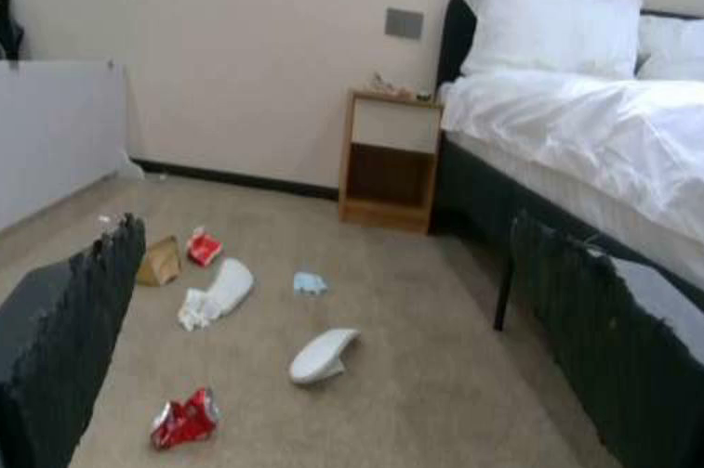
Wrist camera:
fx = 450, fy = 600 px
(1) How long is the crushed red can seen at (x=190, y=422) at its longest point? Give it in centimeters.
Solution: 11.5 cm.
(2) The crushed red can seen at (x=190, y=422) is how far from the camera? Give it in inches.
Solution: 31.9 in.
